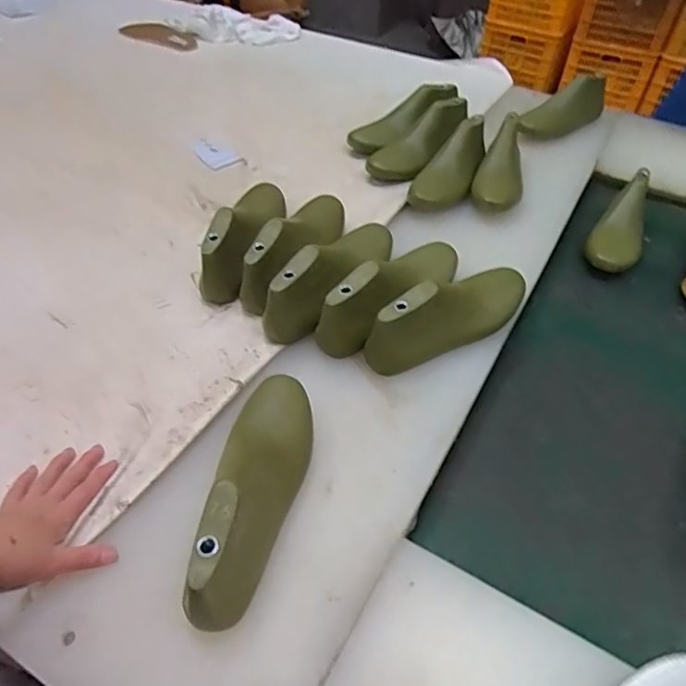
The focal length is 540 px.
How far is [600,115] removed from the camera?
43.85 inches

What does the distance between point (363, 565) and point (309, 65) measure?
118.5 cm

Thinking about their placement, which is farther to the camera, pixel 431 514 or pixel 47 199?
pixel 47 199

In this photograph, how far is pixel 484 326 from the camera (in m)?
0.670

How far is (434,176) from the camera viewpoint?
2.901ft

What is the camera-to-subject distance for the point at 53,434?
0.565 meters

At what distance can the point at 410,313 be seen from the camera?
0.601 metres

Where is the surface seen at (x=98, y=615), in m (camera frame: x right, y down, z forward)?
(-0.201, 0.224, 0.446)

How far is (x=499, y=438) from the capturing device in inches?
24.81

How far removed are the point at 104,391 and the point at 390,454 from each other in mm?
325

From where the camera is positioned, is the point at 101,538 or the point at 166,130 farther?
the point at 166,130

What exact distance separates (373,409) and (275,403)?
11.1cm

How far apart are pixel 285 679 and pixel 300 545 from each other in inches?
4.04

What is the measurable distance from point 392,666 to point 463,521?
0.174 metres

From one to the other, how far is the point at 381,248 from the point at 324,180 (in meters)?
0.290

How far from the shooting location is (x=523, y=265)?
0.819 metres

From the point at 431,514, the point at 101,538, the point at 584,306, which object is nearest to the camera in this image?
the point at 101,538

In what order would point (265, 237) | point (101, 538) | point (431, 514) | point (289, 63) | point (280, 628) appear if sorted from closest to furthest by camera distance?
point (280, 628) < point (101, 538) < point (431, 514) < point (265, 237) < point (289, 63)

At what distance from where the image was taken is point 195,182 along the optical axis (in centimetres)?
89.0

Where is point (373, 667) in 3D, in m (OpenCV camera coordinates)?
(0.024, 0.255, 0.427)

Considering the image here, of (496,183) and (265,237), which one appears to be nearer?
(265,237)

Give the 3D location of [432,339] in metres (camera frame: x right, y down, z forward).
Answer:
(0.104, -0.004, 0.634)

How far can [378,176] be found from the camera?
91.5cm
